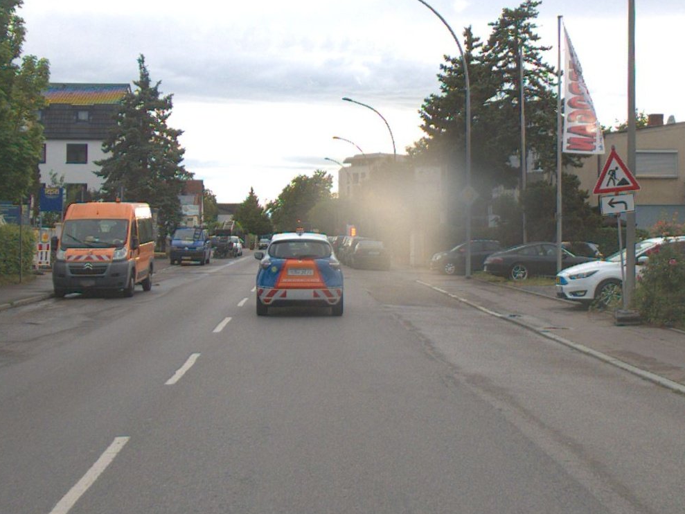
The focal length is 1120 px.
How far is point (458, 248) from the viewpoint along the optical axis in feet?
158

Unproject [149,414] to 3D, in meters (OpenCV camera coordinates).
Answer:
(-1.68, 1.30, 9.73)

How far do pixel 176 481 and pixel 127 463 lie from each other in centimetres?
71

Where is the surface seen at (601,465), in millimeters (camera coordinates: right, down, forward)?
(1779, 1365, 7724)

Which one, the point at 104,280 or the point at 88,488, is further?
the point at 104,280

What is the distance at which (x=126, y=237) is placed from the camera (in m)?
30.9

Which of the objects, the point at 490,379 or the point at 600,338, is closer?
the point at 490,379

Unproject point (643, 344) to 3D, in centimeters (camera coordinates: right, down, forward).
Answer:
(423, 117, 1581)

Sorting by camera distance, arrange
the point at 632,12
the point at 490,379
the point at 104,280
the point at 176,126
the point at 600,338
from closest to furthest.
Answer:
the point at 490,379 → the point at 600,338 → the point at 632,12 → the point at 104,280 → the point at 176,126

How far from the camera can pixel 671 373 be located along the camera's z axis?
41.9 feet

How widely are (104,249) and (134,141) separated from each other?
4557cm

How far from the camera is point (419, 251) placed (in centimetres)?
5492

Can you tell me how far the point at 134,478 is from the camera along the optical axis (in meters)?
7.16

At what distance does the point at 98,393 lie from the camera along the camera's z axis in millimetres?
11174

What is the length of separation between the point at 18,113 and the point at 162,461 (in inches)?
1131

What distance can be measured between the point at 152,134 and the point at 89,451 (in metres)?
67.0

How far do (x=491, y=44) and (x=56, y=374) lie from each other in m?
43.8

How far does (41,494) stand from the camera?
6.75 m

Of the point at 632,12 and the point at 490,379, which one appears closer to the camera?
the point at 490,379

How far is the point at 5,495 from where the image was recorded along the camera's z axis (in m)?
6.74

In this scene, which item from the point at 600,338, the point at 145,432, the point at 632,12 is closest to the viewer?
the point at 145,432

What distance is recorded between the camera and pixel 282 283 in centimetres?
2092

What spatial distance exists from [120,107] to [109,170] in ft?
16.0
